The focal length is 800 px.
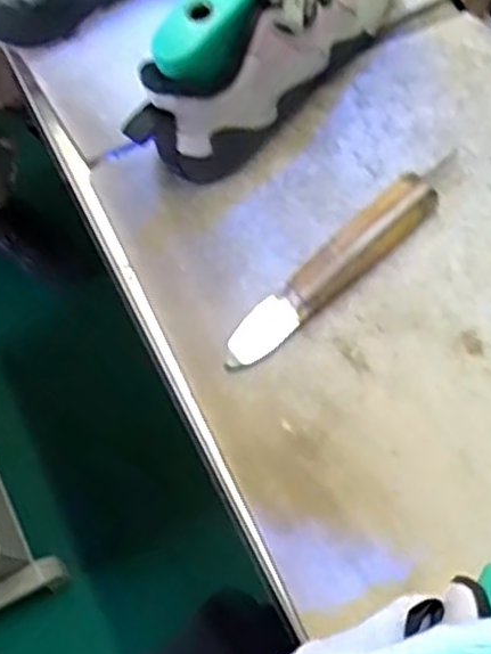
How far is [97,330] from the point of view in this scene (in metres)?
1.27

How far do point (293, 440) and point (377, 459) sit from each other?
47 millimetres

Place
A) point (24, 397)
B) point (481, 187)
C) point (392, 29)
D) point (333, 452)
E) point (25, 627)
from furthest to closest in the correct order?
point (24, 397) → point (25, 627) → point (392, 29) → point (481, 187) → point (333, 452)

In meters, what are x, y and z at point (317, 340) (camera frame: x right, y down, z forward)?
(0.041, 0.008, 0.460)

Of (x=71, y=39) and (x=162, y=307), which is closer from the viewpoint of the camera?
(x=162, y=307)

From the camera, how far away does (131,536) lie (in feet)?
3.85

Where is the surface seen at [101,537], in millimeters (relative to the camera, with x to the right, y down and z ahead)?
(-217, 318, 1195)

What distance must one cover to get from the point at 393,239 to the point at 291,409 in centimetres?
12.2

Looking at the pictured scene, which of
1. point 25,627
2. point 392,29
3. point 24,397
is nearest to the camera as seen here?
point 392,29

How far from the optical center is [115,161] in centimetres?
51.8

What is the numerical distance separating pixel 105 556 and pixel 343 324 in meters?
0.84

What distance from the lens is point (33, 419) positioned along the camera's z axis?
1298 mm

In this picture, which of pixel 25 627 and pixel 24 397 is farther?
pixel 24 397

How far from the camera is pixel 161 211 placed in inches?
19.64

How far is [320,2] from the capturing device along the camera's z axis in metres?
0.47

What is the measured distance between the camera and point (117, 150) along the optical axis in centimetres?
52.1

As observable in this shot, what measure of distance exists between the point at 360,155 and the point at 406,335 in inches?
5.01

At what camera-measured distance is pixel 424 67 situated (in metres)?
0.54

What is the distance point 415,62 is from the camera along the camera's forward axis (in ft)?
1.78

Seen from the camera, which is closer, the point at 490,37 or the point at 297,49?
the point at 297,49

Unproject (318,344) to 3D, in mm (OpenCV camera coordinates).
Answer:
(42, 10, 459)

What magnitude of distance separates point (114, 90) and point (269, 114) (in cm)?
12.5

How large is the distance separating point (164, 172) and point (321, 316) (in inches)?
5.50
